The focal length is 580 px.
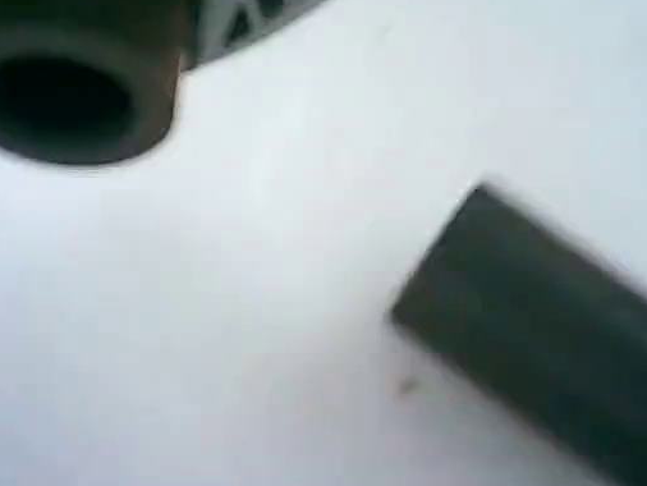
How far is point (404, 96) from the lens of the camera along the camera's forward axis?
159 millimetres

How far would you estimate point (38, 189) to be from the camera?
17.6cm

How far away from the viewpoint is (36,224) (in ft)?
0.60

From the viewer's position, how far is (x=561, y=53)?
153mm

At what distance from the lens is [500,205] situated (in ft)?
0.57

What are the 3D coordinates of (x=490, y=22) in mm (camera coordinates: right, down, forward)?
(42, -56, 149)

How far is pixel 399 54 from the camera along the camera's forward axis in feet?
0.50

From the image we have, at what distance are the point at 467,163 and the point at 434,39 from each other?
3.7cm

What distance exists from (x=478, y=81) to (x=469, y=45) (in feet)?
0.03

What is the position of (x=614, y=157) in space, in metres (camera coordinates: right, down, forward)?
(0.082, -0.024, 0.168)

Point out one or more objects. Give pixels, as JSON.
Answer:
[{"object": "loose sleeve", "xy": [559, 360]}, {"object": "black sleeve", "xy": [62, 77]}]

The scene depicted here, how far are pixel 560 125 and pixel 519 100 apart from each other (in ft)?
0.05

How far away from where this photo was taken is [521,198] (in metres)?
0.17

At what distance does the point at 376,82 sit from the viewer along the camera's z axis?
0.16 meters
